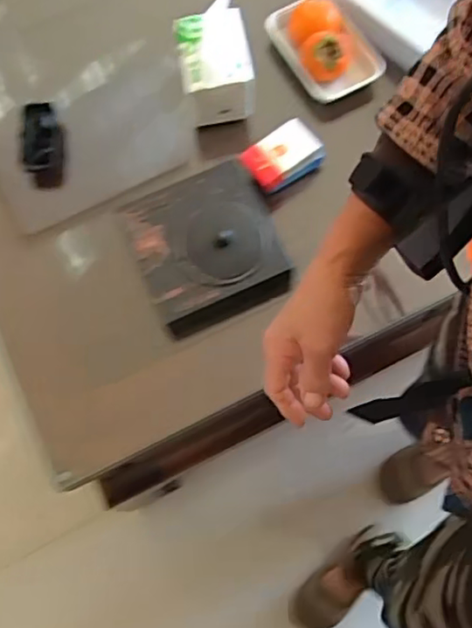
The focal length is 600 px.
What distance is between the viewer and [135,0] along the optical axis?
107.1 centimetres

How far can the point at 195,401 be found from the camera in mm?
769

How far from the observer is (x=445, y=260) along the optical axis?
0.419 meters

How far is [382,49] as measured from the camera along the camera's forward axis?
0.915m

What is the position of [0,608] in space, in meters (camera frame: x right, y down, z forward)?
(-0.475, 0.594, 1.192)

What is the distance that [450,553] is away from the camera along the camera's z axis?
67.3 centimetres

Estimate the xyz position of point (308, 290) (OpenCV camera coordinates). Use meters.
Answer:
(0.053, -0.017, 0.447)

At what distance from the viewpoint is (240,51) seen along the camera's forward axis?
82.0 centimetres

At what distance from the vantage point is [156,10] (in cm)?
111.7

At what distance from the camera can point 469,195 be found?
0.410 metres

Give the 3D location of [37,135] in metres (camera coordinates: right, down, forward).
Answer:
(-0.289, -0.259, 0.880)

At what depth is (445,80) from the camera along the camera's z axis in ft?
1.304
